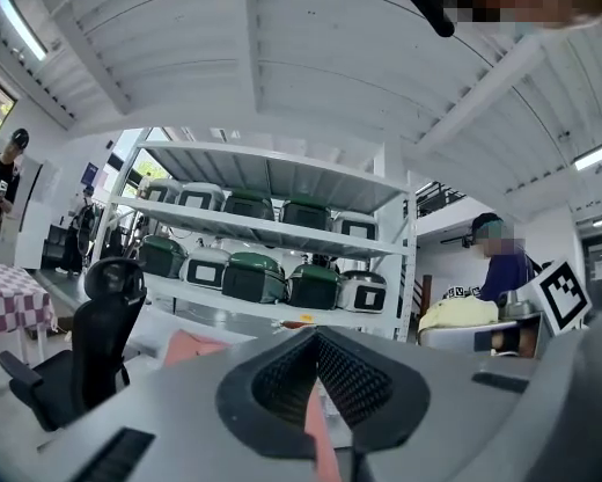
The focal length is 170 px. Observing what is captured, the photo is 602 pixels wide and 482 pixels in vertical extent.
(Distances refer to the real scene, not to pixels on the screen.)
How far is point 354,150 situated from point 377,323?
5.641 feet

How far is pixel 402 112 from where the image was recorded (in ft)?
4.42

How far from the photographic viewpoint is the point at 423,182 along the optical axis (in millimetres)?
3665

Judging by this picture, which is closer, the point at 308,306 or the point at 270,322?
the point at 308,306

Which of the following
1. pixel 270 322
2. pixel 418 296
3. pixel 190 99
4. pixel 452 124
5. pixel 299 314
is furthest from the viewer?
pixel 418 296

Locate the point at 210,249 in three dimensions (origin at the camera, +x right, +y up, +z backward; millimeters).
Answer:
(-559, -55, -1013)

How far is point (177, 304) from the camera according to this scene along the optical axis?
7.544 ft

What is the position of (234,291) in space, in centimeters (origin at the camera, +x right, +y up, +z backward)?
(-35.4, -26.7, -88.2)

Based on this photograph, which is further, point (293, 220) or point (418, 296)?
point (418, 296)

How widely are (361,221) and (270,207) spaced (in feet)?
1.97

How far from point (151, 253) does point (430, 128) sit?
2.71 meters

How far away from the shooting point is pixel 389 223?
54.33 inches

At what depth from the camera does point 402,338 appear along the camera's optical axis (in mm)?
815

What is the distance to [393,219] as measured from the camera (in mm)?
1387

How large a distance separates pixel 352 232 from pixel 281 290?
0.56 metres

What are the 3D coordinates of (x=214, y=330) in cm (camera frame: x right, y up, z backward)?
(-70.2, -72.7, -125.9)

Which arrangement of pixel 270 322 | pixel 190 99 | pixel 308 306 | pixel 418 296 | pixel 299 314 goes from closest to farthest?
pixel 299 314 → pixel 308 306 → pixel 190 99 → pixel 270 322 → pixel 418 296

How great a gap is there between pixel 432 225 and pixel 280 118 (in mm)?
3985

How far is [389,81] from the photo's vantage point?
42.40 inches

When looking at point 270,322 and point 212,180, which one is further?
point 270,322

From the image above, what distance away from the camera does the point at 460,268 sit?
329.9 centimetres

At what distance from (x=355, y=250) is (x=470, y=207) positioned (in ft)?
10.94

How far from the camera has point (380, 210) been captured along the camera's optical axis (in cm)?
148.7
